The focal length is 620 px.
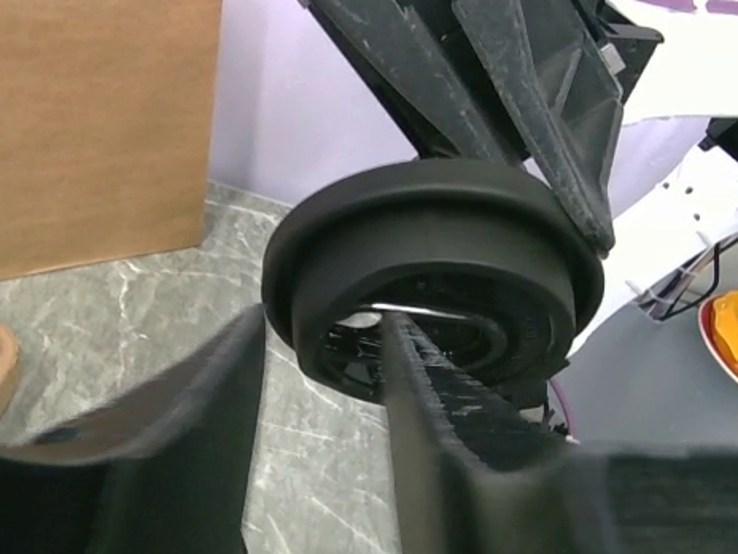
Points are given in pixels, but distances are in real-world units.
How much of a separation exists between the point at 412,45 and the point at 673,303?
29.70 inches

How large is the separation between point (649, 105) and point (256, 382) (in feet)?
0.964

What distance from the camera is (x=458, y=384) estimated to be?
101 millimetres

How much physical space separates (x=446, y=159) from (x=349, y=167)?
2.222 ft

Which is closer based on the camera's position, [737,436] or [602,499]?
[602,499]

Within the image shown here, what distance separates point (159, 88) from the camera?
1.768 ft

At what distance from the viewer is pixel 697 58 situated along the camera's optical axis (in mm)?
332

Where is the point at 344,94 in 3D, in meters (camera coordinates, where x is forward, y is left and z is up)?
(0.732, 0.029, 0.216)

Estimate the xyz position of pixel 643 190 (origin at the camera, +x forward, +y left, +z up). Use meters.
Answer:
(0.774, -0.339, 0.107)

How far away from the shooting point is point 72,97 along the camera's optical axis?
19.84 inches

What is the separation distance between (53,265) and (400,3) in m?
0.544

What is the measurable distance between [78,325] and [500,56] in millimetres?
532

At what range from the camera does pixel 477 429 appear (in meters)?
0.083

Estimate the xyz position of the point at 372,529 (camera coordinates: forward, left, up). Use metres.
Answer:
(0.523, -0.003, -0.208)

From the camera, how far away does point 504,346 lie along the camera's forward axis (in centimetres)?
15.8

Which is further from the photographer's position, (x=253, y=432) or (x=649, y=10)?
(x=649, y=10)

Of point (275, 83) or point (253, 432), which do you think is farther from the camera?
point (275, 83)

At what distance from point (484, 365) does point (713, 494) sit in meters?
0.134

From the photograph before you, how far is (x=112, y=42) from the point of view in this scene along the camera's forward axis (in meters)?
0.489

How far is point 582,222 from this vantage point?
142 millimetres

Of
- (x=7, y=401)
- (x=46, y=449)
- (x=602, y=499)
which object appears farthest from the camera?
(x=7, y=401)

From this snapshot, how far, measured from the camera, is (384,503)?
542 millimetres

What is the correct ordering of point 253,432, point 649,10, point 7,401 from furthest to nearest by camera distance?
point 7,401 → point 649,10 → point 253,432
